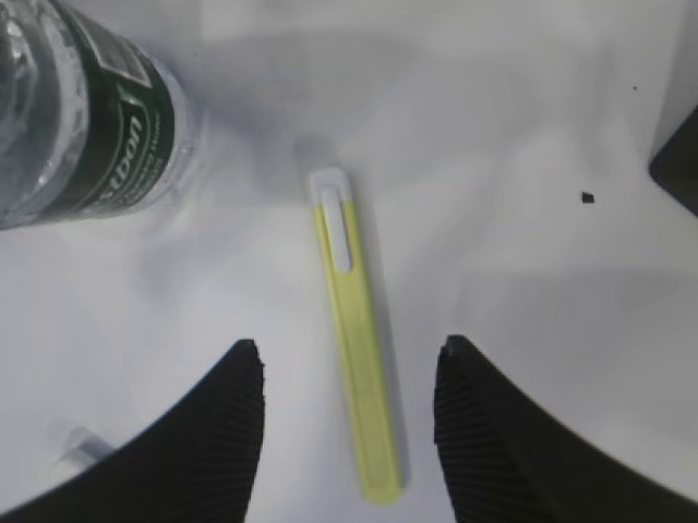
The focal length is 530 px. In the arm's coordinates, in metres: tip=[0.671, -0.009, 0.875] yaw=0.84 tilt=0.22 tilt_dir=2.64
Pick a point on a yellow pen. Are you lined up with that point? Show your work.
Yellow pen: pixel (331, 191)
Spot straight below the gripper: (352, 271)
Gap right in the image ≈ -0.008 m
Gap up in the image ≈ 0.028 m
Image right, in the arm's axes = (cos(yaw), sin(yaw)) = (cos(0.84), sin(0.84)) = (0.667, 0.745)
Image up, in the arm's axes = (-sin(yaw), cos(yaw)) = (-0.745, 0.667)
Move = gap right × image right + gap up × image up = -0.008 × (0.667, 0.745) + 0.028 × (-0.745, 0.667) = (-0.026, 0.013) m
New position = tip + move = (0.671, -0.009) + (-0.026, 0.013) = (0.645, 0.004) m
Distance to move = √((-0.026)² + 0.013²) = 0.029 m
Lined up (within 0.02 m)? 0.029 ≥ 0.02, so no
